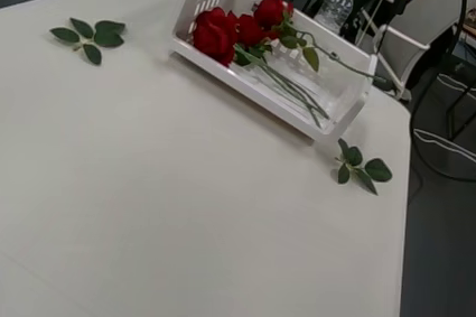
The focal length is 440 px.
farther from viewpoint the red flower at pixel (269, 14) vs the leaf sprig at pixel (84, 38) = red flower
